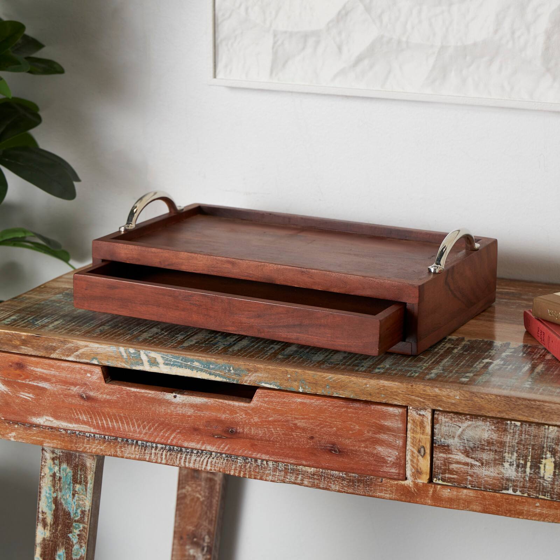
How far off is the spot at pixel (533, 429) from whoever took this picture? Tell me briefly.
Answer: Roughly 1.09 metres from the viewpoint.
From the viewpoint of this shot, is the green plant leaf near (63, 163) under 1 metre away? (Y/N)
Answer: N
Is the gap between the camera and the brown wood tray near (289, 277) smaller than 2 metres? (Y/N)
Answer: Y
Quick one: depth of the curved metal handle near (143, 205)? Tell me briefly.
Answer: About 1.34 metres from the camera.
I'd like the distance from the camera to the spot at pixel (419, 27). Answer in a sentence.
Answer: I'd estimate 1.38 metres.
